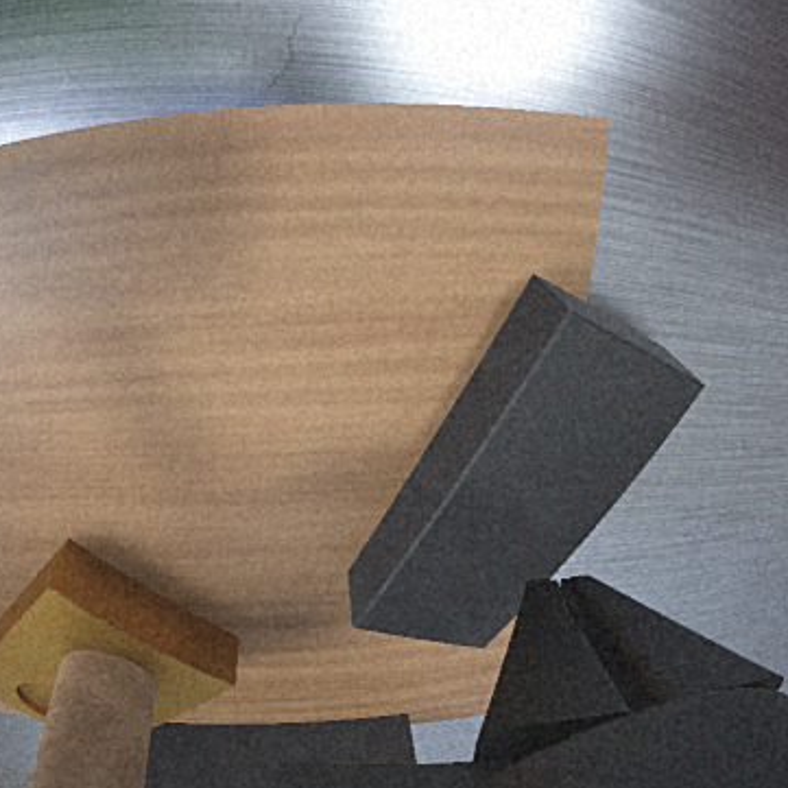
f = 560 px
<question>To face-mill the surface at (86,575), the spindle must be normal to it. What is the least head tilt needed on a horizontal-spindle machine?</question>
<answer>0 degrees</answer>
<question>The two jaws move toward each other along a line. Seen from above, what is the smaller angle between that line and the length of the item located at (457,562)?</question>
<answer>63 degrees</answer>
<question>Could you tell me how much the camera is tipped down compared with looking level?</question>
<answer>58 degrees</answer>
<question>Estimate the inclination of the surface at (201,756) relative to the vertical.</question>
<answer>0 degrees</answer>
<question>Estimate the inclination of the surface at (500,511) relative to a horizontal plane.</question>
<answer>0 degrees</answer>
